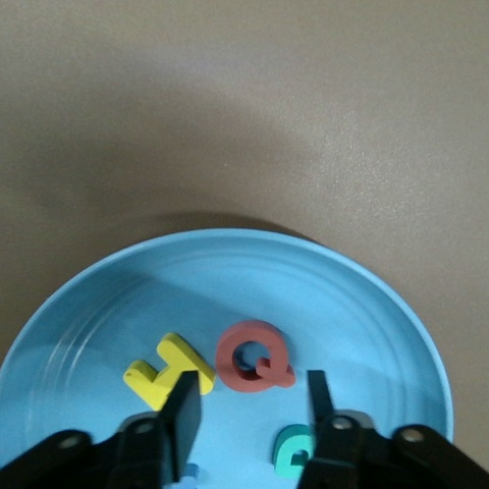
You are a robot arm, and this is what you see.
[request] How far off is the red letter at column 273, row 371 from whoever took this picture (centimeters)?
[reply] Roughly 17.4 centimeters from the viewpoint.
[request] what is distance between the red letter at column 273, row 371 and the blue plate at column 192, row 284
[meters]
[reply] They're about 0.052 meters apart.
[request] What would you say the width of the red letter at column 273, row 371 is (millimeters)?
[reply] Just about 32 millimeters.
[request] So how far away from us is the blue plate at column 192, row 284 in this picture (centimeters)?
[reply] Looks like 16.8 centimeters.
